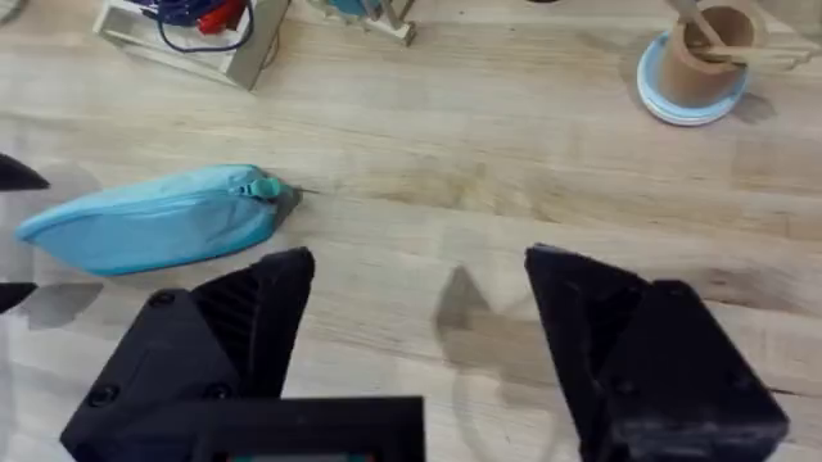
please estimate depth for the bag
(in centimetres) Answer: 39.3
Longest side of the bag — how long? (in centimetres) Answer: 23.5
